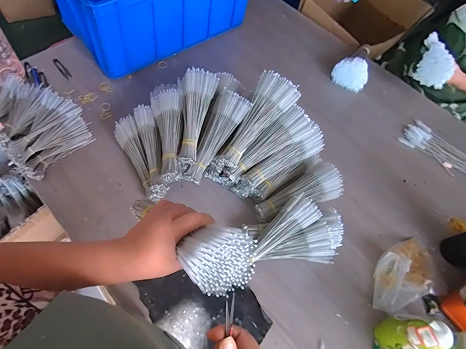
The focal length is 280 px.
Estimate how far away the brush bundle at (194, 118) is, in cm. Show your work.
Edge pixels: (213, 72), (183, 172)
Physical span ≈ 25.8 cm
Span in the image = √((213 − 183)² + (172 − 72)²) = 104 px
Distance = focal length × physical span / span in the image = 280 × 25.8 / 104 = 69.5 cm
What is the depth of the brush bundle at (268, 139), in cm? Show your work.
Edge pixels: (226, 179), (307, 114)
Physical span ≈ 26.3 cm
Span in the image = √((307 − 226)² + (179 − 114)²) = 104 px
Distance = focal length × physical span / span in the image = 280 × 26.3 / 104 = 70.8 cm
